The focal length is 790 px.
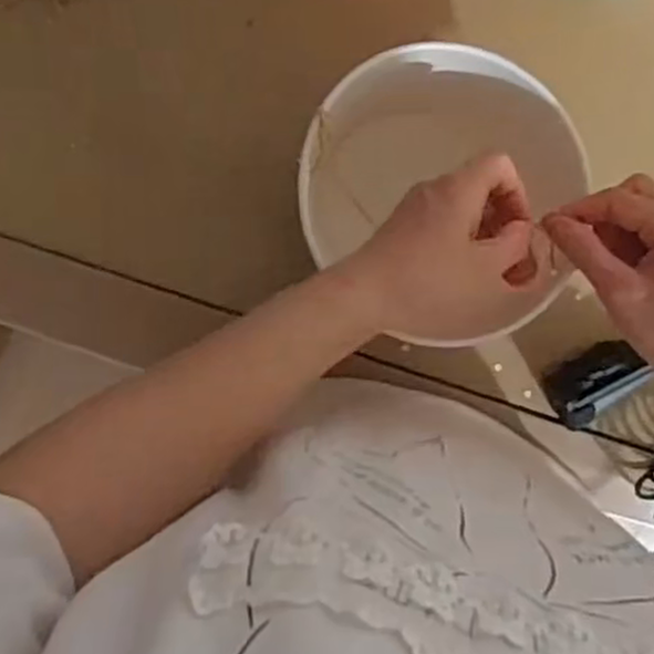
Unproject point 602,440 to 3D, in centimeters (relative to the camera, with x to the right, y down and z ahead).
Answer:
(20.0, 7.8, 58.9)

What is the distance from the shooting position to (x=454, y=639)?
0.832 feet

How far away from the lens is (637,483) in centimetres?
57.7

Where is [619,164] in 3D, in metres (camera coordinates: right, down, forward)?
(0.226, -0.128, 0.596)

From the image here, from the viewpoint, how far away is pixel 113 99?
59.9cm

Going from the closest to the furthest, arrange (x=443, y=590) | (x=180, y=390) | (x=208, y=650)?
(x=208, y=650), (x=443, y=590), (x=180, y=390)

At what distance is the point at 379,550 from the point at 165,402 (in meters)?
0.13

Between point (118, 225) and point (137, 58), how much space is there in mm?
136

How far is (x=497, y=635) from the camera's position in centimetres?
26.0

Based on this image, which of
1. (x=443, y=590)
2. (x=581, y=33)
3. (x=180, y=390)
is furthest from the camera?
(x=581, y=33)

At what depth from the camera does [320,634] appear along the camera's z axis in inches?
9.28

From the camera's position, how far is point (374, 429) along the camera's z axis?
0.42m

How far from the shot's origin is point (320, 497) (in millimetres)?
307

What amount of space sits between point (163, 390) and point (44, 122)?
320 millimetres

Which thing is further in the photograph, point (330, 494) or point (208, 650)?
point (330, 494)

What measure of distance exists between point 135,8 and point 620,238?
39.3cm

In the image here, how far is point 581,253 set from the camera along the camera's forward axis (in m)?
0.41

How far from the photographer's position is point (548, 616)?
27.5 centimetres

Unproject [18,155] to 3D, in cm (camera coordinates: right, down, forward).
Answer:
(-23.3, -13.1, 58.5)

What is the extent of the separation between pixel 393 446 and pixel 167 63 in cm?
36.8

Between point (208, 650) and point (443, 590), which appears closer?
point (208, 650)

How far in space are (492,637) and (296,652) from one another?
0.07 meters

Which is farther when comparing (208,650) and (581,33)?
(581,33)
